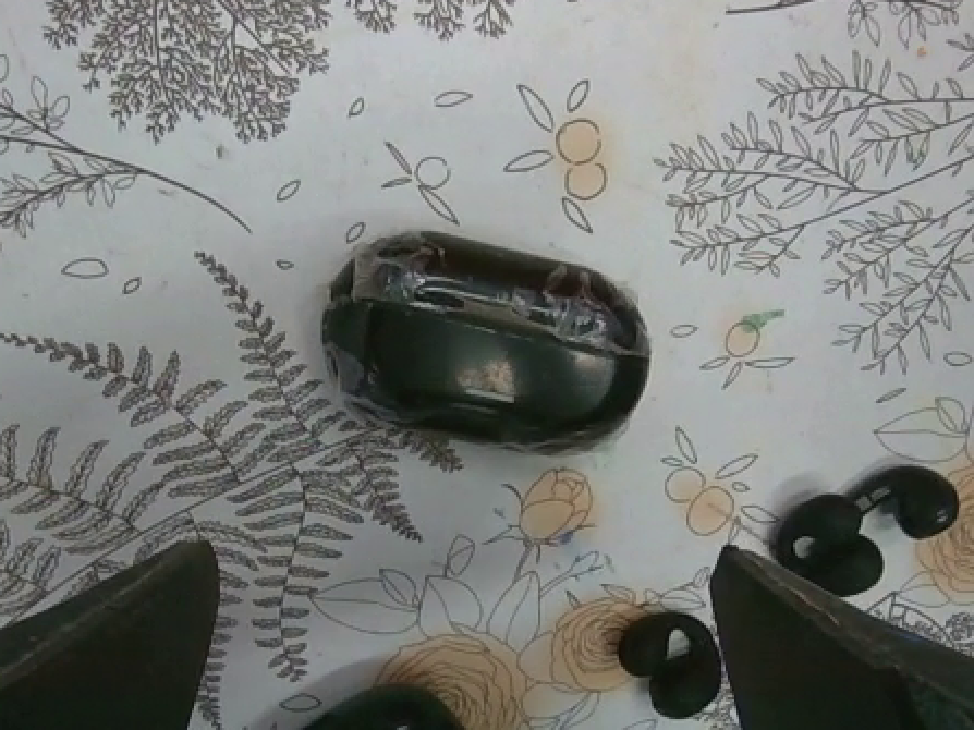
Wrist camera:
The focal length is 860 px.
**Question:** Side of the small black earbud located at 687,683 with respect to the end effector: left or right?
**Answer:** Right.

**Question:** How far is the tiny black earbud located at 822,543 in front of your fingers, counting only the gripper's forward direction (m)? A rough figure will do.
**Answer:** 0.04 m.

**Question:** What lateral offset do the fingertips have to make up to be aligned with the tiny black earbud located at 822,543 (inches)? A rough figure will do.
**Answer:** 3 in to the right.

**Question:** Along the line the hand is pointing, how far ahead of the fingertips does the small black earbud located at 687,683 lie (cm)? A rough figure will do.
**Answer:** 1 cm.

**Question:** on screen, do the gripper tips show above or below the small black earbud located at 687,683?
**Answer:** Above.

